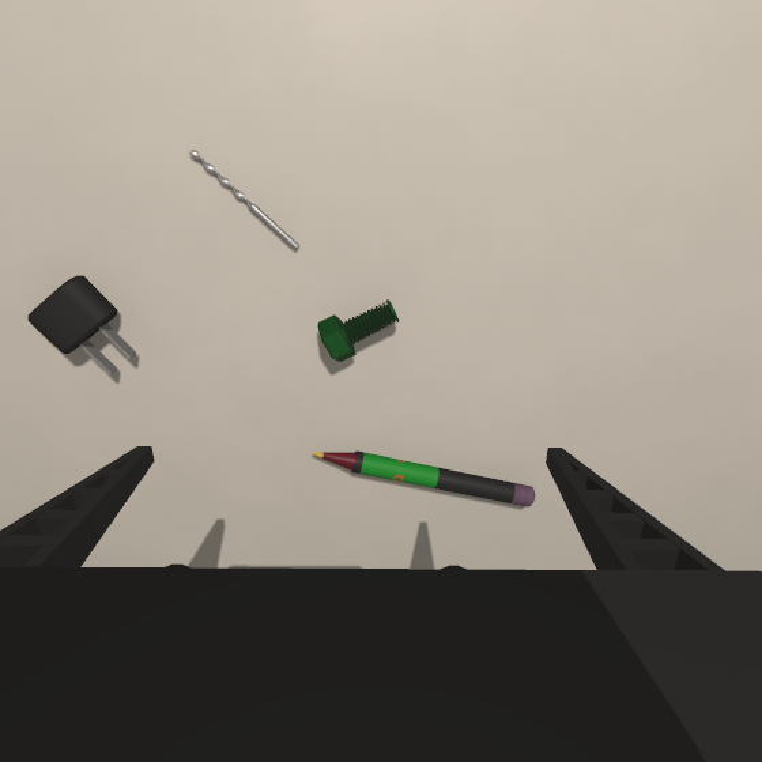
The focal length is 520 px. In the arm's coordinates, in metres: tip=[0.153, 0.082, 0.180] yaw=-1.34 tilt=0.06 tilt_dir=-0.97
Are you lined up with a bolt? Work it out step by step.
Bolt: pixel (354, 329)
Going straight down, the gripper lands at: (352, 316)
Gap right in the image ≈ 0.001 m
Gap up in the image ≈ -0.002 m
Image right, in the arm's axes = (cos(yaw), sin(yaw)) = (cos(-1.34), sin(-1.34)) = (0.229, -0.973)
Image up, in the arm's axes = (-sin(yaw), cos(yaw)) = (0.973, 0.229)
Move = gap right * image right + gap up * image up = 0.001 * (0.229, -0.973) + (-0.002) * (0.973, 0.229) = (-0.002, -0.001) m
Goal = tip + move = (0.153, 0.082) + (-0.002, -0.001) = (0.151, 0.081) m
Length of the move = sqrt((-0.002)^2 + (-0.001)^2) = 0.002 m
Lined up (within 0.02 m)? 0.002 < 0.02, so yes
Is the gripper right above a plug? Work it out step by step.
Plug: pixel (78, 320)
Going straight down, the gripper lands at: (352, 316)
Gap right in the image ≈ -0.118 m
Gap up in the image ≈ 0.004 m
Image right, in the arm's axes = (cos(yaw), sin(yaw)) = (cos(-1.34), sin(-1.34)) = (0.229, -0.973)
Image up, in the arm's axes = (-sin(yaw), cos(yaw)) = (0.973, 0.229)
Move = gap right * image right + gap up * image up = -0.118 * (0.229, -0.973) + 0.004 * (0.973, 0.229) = (-0.023, 0.116) m
Goal = tip + move = (0.153, 0.082) + (-0.023, 0.116) = (0.130, 0.198) m
Length of the move = sqrt((-0.023)^2 + 0.116^2) = 0.118 m
Lined up (within 0.02 m)? 0.118 >= 0.02, so no
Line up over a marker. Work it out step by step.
Marker: pixel (432, 476)
Going straight down, the gripper lands at: (352, 316)
Gap right in the image ≈ 0.040 m
Gap up in the image ≈ -0.083 m
Image right, in the arm's axes = (cos(yaw), sin(yaw)) = (cos(-1.34), sin(-1.34)) = (0.229, -0.973)
Image up, in the arm's axes = (-sin(yaw), cos(yaw)) = (0.973, 0.229)
Move = gap right * image right + gap up * image up = 0.040 * (0.229, -0.973) + (-0.083) * (0.973, 0.229) = (-0.072, -0.058) m
Goal = tip + move = (0.153, 0.082) + (-0.072, -0.058) = (0.081, 0.024) m
Length of the move = sqrt((-0.072)^2 + (-0.058)^2) = 0.092 m
Lined up to begin with (within 0.02 m)? 0.092 >= 0.02, so no
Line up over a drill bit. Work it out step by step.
Drill bit: pixel (245, 200)
Going straight down, the gripper lands at: (352, 316)
Gap right in the image ≈ -0.044 m
Gap up in the image ≈ 0.052 m
Image right, in the arm's axes = (cos(yaw), sin(yaw)) = (cos(-1.34), sin(-1.34)) = (0.229, -0.973)
Image up, in the arm's axes = (-sin(yaw), cos(yaw)) = (0.973, 0.229)
Move = gap right * image right + gap up * image up = -0.044 * (0.229, -0.973) + 0.052 * (0.973, 0.229) = (0.041, 0.055) m
Goal = tip + move = (0.153, 0.082) + (0.041, 0.055) = (0.194, 0.137) m
Length of the move = sqrt(0.041^2 + 0.055^2) = 0.069 m
Lined up to begin with (within 0.02 m)? 0.069 >= 0.02, so no
